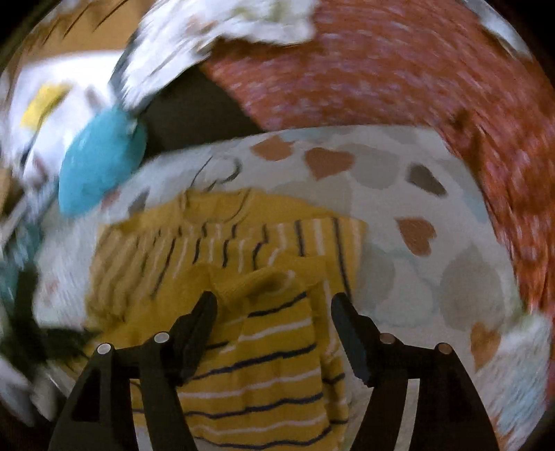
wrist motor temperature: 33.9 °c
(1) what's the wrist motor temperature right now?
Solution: 33.9 °c
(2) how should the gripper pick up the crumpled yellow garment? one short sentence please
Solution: pinch a raised fold gently and lift slowly so the fabric doesn't snag or drag other things along.
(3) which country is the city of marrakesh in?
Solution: morocco
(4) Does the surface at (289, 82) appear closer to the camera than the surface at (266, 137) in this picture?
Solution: Yes
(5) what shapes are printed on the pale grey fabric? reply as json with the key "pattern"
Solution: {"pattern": "hearts"}
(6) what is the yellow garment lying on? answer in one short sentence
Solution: it's lying on the pale grey printed fabric.
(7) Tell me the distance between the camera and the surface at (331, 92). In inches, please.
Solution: Depth: 13.8 inches.
